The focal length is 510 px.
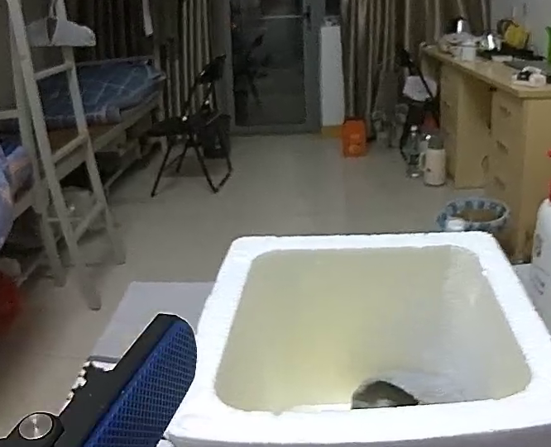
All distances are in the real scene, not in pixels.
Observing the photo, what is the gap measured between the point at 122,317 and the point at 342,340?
303 millimetres

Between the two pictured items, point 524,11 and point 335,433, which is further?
point 524,11

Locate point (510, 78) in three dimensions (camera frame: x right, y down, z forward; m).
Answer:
(0.956, -0.595, 1.874)

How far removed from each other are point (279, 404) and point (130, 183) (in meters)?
3.052

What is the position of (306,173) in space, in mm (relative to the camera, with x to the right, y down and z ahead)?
(194, -310, 3190)

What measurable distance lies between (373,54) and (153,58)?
65.66 inches

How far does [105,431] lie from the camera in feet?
0.265

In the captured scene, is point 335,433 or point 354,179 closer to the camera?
point 335,433

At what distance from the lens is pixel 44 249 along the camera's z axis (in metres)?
2.194

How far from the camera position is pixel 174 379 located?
0.108m

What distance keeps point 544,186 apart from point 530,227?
186 millimetres

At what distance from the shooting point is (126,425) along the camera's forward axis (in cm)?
8.7

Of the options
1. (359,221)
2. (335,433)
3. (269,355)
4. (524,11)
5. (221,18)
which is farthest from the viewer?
(221,18)

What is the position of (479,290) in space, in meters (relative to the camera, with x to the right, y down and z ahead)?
(0.121, 0.043, 0.289)

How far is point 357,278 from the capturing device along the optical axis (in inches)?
13.09

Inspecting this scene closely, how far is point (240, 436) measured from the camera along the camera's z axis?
0.188 metres

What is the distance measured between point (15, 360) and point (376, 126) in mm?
2950

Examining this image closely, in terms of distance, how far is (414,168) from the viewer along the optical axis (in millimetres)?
3052

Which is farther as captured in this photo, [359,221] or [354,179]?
[354,179]

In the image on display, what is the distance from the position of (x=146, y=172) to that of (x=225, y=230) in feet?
3.809

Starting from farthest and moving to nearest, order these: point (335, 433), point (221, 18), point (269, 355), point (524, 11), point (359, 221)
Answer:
point (221, 18) → point (524, 11) → point (359, 221) → point (269, 355) → point (335, 433)

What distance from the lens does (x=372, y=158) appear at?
132.64 inches

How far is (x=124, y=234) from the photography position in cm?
257.2
